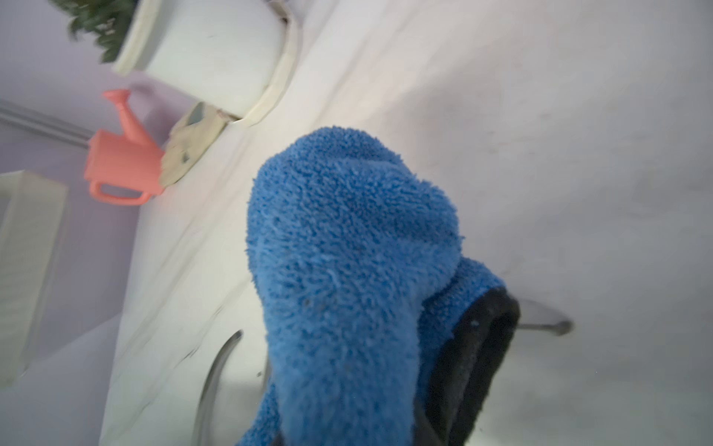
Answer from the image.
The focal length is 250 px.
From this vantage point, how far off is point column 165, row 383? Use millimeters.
366 millimeters

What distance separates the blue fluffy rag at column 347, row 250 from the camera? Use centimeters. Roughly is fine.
6 centimeters

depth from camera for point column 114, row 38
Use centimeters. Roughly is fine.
25 centimeters

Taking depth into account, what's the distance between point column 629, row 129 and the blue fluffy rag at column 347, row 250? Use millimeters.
155 millimeters

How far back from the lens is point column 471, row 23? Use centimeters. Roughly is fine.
18 centimeters

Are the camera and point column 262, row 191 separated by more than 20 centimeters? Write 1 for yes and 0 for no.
0

